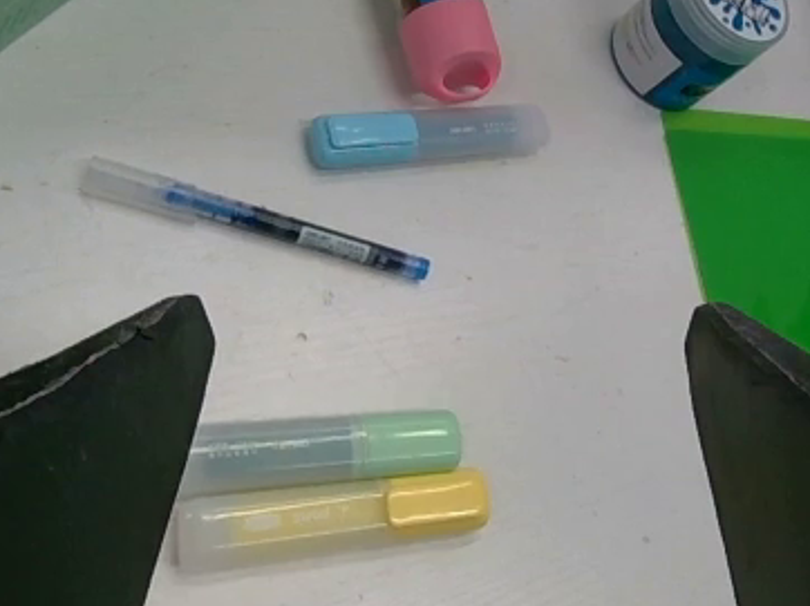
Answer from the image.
measured fingertip distance to the green highlighter seen at (x=236, y=457) = 19 centimeters.
forward distance from the jaw tips along the approach axis to the yellow highlighter seen at (x=220, y=531) = 3 centimeters.
the yellow highlighter seen at (x=220, y=531) offset from gripper (L/R) = Left by 8 centimeters.
